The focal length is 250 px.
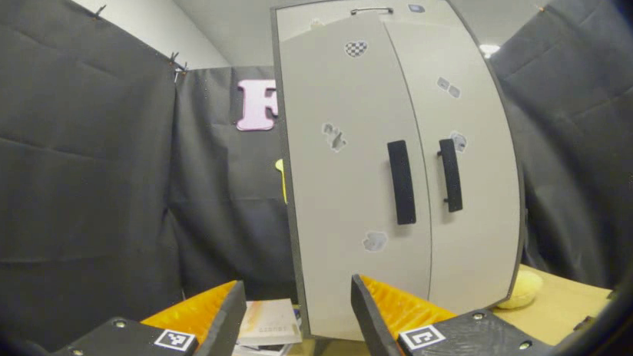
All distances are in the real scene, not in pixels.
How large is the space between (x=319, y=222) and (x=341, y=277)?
141 mm

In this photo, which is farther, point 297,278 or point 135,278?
point 135,278

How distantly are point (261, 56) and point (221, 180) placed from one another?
2.559 metres

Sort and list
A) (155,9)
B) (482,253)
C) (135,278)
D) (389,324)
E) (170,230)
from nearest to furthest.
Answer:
(389,324) < (482,253) < (135,278) < (170,230) < (155,9)

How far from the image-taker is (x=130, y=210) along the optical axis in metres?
0.721

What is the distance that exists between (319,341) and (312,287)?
206mm

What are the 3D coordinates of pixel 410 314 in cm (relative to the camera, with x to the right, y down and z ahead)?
(4.7, 7.6, 9.6)

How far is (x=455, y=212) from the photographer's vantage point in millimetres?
425

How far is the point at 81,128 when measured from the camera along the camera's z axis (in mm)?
525

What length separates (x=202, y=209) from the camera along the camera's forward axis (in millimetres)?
974

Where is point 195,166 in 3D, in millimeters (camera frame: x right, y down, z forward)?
(-545, -54, 1013)

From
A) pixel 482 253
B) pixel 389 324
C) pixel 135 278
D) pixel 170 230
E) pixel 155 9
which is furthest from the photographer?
pixel 155 9

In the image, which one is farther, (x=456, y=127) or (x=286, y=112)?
(x=286, y=112)

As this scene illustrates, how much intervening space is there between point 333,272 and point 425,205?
0.781ft

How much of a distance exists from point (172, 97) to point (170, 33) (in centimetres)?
106.9

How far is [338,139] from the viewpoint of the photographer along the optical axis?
1.554 ft

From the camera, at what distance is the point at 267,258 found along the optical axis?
38.28 inches

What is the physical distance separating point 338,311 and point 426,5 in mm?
922

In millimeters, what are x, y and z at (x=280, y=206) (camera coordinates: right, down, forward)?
(-149, 140, 1027)

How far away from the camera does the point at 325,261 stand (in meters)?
0.480

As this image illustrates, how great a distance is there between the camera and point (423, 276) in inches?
16.54

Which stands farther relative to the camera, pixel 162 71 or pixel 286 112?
pixel 162 71

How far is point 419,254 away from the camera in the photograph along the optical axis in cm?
42.4
